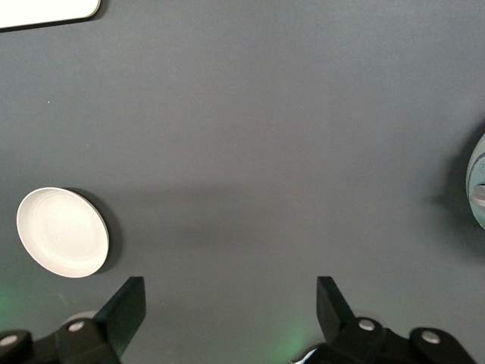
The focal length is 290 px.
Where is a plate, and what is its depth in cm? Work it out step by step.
Location: (63, 231)
Endpoints: (27, 195), (99, 268)
Size in the image = √((99 - 27)² + (268 - 195)²) = 103 px
Real size ≈ 20.0 cm
Distance = focal length × real size / size in the image = 290 × 20.0 / 103 = 56.3 cm
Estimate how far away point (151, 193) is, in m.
0.561
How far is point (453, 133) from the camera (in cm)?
45.5
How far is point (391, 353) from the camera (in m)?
0.097
